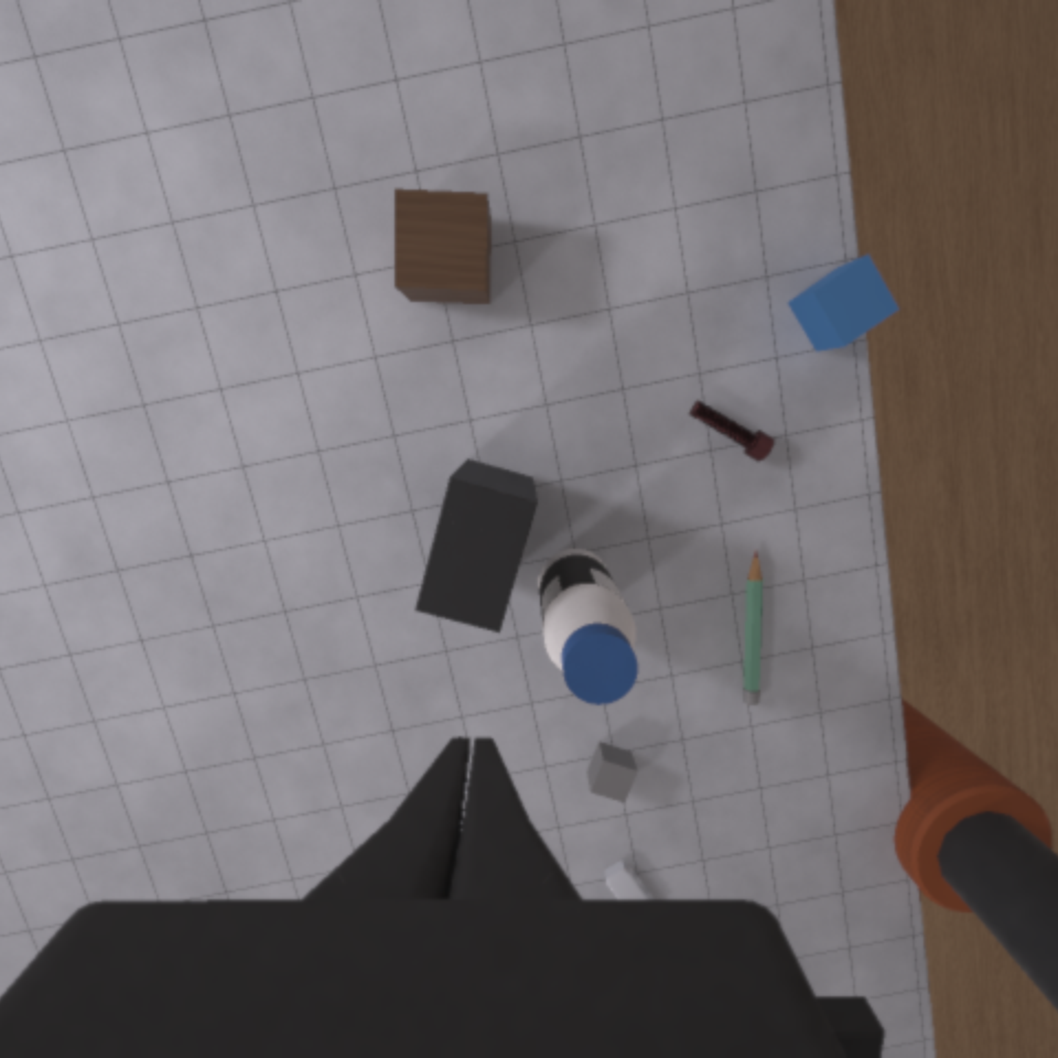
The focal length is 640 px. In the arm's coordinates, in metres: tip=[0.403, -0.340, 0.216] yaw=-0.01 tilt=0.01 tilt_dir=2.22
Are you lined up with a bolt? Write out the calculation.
Bolt: at (735, 430)
Where the gripper would land: (492, 603)
Gap right in the picture ≈ 0.128 m
Gap up in the picture ≈ 0.073 m
Picture right, in the arm's axes = (cos(yaw), sin(yaw)) = (cos(-0.01), sin(-0.01)) = (1.000, -0.010)
Picture up, in the arm's axes = (-sin(yaw), cos(yaw)) = (0.010, 1.000)
Move = gap right × picture right + gap up × picture up = 0.128 × (1.000, -0.010) + 0.073 × (0.010, 1.000) = (0.129, 0.072) m
Goal = tip + move = (0.403, -0.340) + (0.129, 0.072) = (0.532, -0.268) m
Length of the move = √(0.129² + 0.072²) = 0.148 m
Lined up (within 0.02 m)? 0.148 ≥ 0.02, so no
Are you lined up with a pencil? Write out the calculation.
Pencil: at (752, 633)
Where the gripper would land: (492, 603)
Gap right in the picture ≈ 0.149 m
Gap up in the picture ≈ -0.045 m
Picture right, in the arm's axes = (cos(yaw), sin(yaw)) = (cos(-0.01), sin(-0.01)) = (1.000, -0.010)
Picture up, in the arm's axes = (-sin(yaw), cos(yaw)) = (0.010, 1.000)
Move = gap right × picture right + gap up × picture up = 0.149 × (1.000, -0.010) + (-0.045) × (0.010, 1.000) = (0.149, -0.046) m
Goal = tip + move = (0.403, -0.340) + (0.149, -0.046) = (0.552, -0.386) m
Length of the move = √(0.149² + (-0.046)²) = 0.156 m
Lined up (within 0.02 m)? 0.156 ≥ 0.02, so no
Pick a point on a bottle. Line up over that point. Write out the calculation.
Bottle: at (587, 627)
Where the gripper would land: (492, 603)
Gap right in the picture ≈ 0.039 m
Gap up in the picture ≈ -0.004 m
Picture right, in the arm's axes = (cos(yaw), sin(yaw)) = (cos(-0.01), sin(-0.01)) = (1.000, -0.010)
Picture up, in the arm's axes = (-sin(yaw), cos(yaw)) = (0.010, 1.000)
Move = gap right × picture right + gap up × picture up = 0.039 × (1.000, -0.010) + (-0.004) × (0.010, 1.000) = (0.039, -0.004) m
Goal = tip + move = (0.403, -0.340) + (0.039, -0.004) = (0.442, -0.344) m
Length of the move = √(0.039² + (-0.004)²) = 0.039 m
Lined up before moving (within 0.02 m)? 0.039 ≥ 0.02, so no
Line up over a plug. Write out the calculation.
Plug: at (624, 882)
Where the gripper would land: (492, 603)
Gap right in the picture ≈ 0.083 m
Gap up in the picture ≈ -0.210 m
Picture right, in the arm's axes = (cos(yaw), sin(yaw)) = (cos(-0.01), sin(-0.01)) = (1.000, -0.010)
Picture up, in the arm's axes = (-sin(yaw), cos(yaw)) = (0.010, 1.000)
Move = gap right × picture right + gap up × picture up = 0.083 × (1.000, -0.010) + (-0.210) × (0.010, 1.000) = (0.081, -0.211) m
Goal = tip + move = (0.403, -0.340) + (0.081, -0.211) = (0.484, -0.551) m
Length of the move = √(0.081² + (-0.211)²) = 0.226 m
Lined up before moving (within 0.02 m)? 0.226 ≥ 0.02, so no
